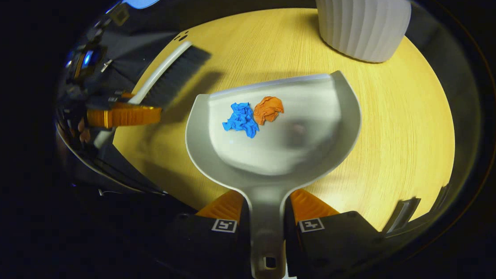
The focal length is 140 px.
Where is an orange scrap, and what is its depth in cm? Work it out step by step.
Position in the image: (269, 109)
Opposite edges: (254, 119), (281, 100)
Size in the image = sqrt((281 - 254)^2 + (119 - 100)^2) = 33 px
True size ≈ 4.5 cm
Depth = focal length * true size / size in the image = 140 * 4.5 / 33 = 19.1 cm
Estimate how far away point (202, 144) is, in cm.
16.9
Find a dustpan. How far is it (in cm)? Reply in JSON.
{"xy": [274, 154], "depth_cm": 16.2}
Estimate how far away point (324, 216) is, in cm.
6.5
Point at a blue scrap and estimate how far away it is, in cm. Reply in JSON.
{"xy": [240, 120], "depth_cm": 18.5}
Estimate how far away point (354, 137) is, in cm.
11.2
